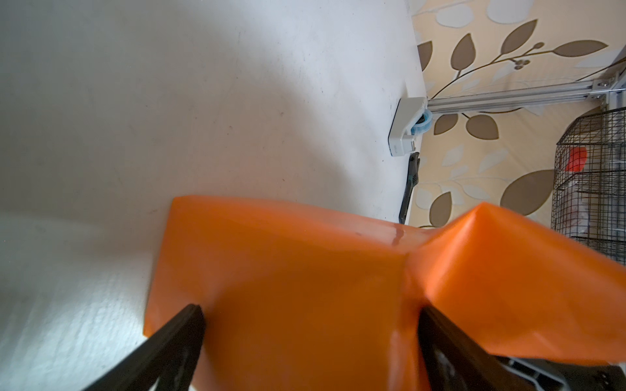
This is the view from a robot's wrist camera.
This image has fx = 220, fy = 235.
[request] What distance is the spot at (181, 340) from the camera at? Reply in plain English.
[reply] In camera coordinates, the spot at (181, 340) has a depth of 0.080 metres.
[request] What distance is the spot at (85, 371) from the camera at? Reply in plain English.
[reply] In camera coordinates, the spot at (85, 371) has a depth of 0.103 metres.
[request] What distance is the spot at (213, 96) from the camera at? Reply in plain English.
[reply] In camera coordinates, the spot at (213, 96) has a depth of 0.139 metres.
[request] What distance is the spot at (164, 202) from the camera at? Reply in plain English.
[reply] In camera coordinates, the spot at (164, 202) has a depth of 0.123 metres.
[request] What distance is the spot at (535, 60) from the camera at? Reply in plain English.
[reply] In camera coordinates, the spot at (535, 60) has a depth of 0.529 metres.
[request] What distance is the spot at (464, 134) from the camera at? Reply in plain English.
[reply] In camera coordinates, the spot at (464, 134) has a depth of 0.693 metres.
